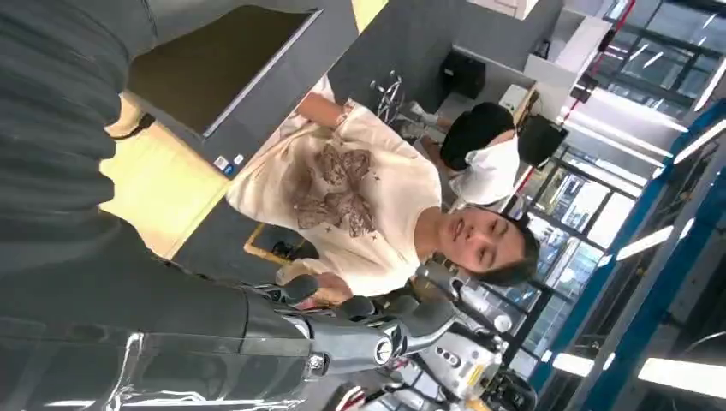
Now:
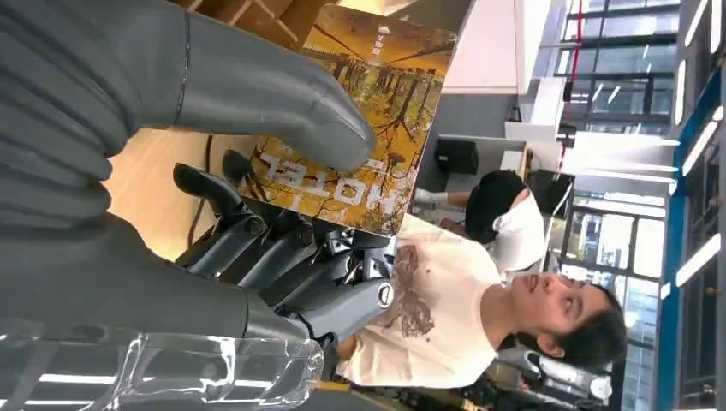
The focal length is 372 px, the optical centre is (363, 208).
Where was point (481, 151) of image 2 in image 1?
[489, 77]
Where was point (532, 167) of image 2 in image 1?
[531, 110]
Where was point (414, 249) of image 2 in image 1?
[368, 154]
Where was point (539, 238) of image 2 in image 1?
[509, 181]
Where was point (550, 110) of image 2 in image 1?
[580, 56]
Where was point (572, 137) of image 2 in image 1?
[589, 92]
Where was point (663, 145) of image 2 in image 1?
[671, 127]
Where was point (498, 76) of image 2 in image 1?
out of view
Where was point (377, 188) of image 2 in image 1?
out of view
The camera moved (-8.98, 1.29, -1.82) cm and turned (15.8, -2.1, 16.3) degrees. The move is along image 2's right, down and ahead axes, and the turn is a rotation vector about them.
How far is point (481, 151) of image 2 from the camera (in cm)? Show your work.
Match in image 1: (489, 77)
Lens distortion: small
With the camera's turn undone = (489, 77) rotated by (-15.8, 2.1, -16.3) degrees = (470, 153)
Disparity in x = 470 - 481 = -11 px
Pixels from centre = 470 - 363 = 107 px
Depth = (focal length * move right - pixels from centre * move ahead) / disparity = (372 * (-8.98) - 107 * (-1.82)) / (-11) = (-3340.56 - (-194.74)) / (-11) = -3145.82 / (-11) = 286.0 cm
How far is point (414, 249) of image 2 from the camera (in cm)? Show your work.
Match in image 1: (368, 154)
Lens distortion: small
With the camera's turn undone = (368, 154) rotated by (-15.8, 2.1, -16.3) degrees = (381, 255)
Disparity in x = 381 - 414 = -33 px
Pixels from centre = 381 - 363 = 18 px
Depth = (focal length * move right - pixels from centre * move ahead) / disparity = (372 * (-8.98) - 18 * (-1.82)) / (-33) = (-3340.56 - (-32.76)) / (-33) = -3307.8 / (-33) = 100.2 cm
